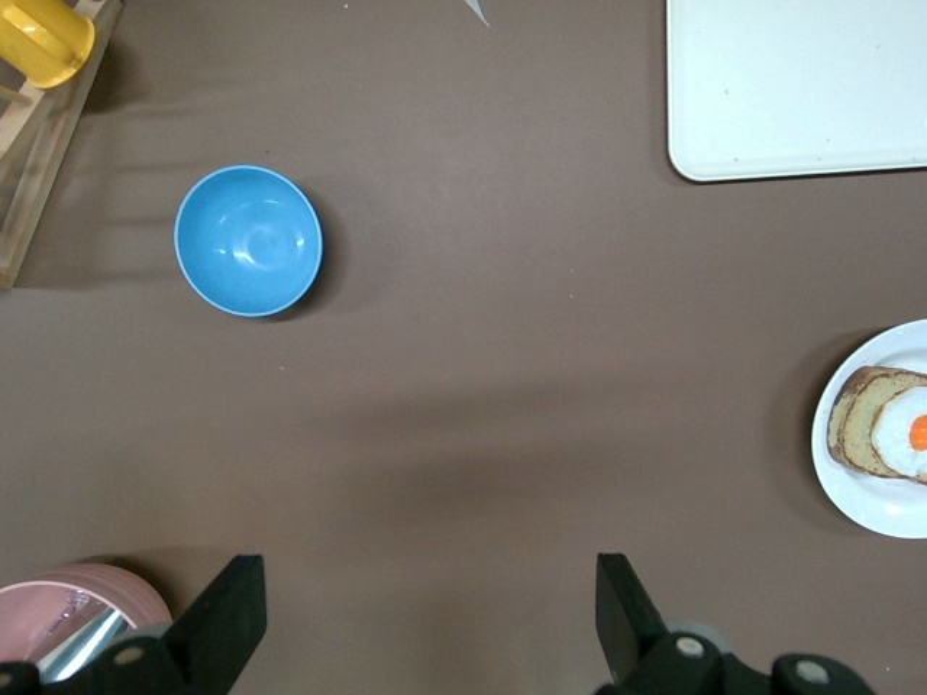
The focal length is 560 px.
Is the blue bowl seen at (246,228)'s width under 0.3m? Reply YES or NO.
YES
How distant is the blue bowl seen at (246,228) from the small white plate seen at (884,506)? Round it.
0.70m
